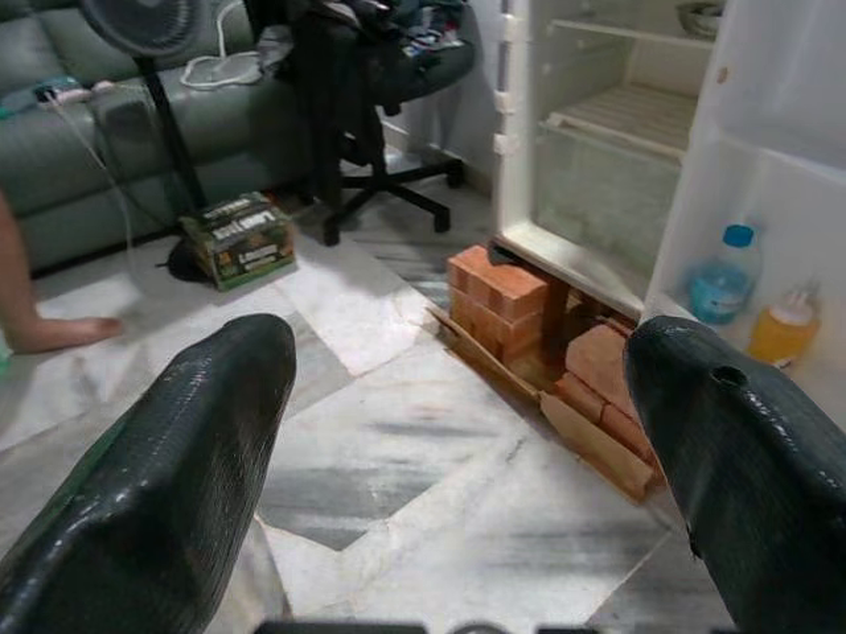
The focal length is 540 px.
So how far away from us is the green box near 239,238 in this picture?
132.0 cm
How far away does the blue cap near 738,237 sit from the point where this was shot?
59.3 cm
Not the length, the width: how wide is the green box near 239,238?
24.7 cm
